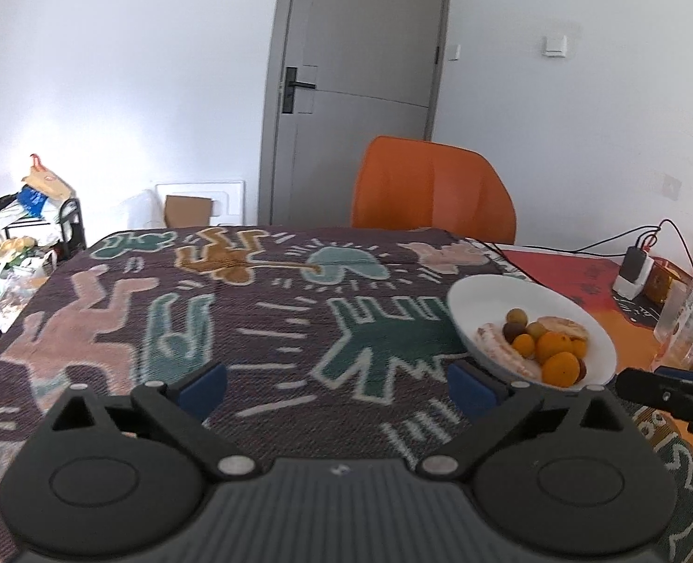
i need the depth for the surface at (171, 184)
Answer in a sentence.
The distance from the camera to the surface at (171, 184) comes out to 1508 mm.
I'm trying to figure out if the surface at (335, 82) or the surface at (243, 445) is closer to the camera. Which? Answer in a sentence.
Checking the surface at (335, 82) against the surface at (243, 445), the one with less depth is the surface at (243, 445).
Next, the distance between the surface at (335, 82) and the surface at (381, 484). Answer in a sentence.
In the real scene, the surface at (335, 82) and the surface at (381, 484) are separated by 1740 mm, point to point.
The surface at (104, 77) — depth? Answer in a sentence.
The z-distance from the camera to the surface at (104, 77) is 1154 mm.
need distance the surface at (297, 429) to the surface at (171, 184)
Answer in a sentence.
The surface at (297, 429) and the surface at (171, 184) are 1631 mm apart.
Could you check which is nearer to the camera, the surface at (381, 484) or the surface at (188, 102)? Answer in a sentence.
The nearer to the camera, of the surface at (381, 484) and the surface at (188, 102), is the surface at (381, 484).
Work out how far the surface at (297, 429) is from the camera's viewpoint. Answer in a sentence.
Along the camera's viewing axis, the surface at (297, 429) is 222 mm out.
